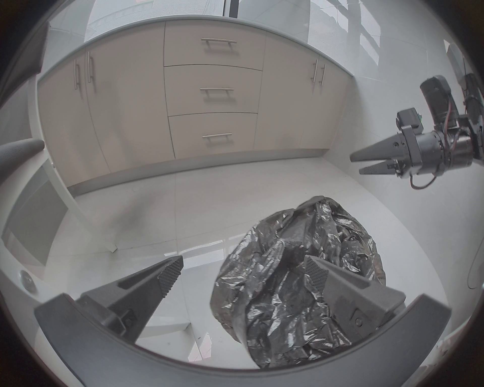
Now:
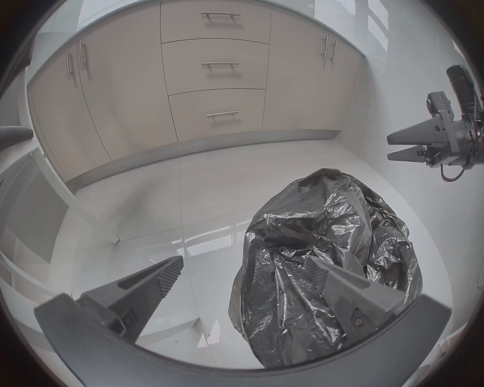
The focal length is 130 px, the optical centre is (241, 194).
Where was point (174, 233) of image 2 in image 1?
[169, 245]
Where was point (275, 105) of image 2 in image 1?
[266, 127]
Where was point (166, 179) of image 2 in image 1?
[163, 193]
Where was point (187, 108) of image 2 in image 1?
[185, 128]
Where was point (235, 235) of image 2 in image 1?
[228, 249]
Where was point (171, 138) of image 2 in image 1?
[168, 155]
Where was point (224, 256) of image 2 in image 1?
[215, 267]
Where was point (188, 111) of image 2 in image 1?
[186, 131]
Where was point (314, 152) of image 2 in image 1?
[302, 171]
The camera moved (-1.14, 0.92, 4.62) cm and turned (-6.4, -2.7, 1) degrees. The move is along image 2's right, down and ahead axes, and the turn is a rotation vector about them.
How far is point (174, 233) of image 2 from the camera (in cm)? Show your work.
In image 1: (169, 245)
Lens distortion: too large to triangulate
Depth by eye ≈ 38.4 cm
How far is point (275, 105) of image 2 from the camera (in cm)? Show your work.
In image 1: (266, 127)
Lens distortion: too large to triangulate
Depth by eye ≈ 60.7 cm
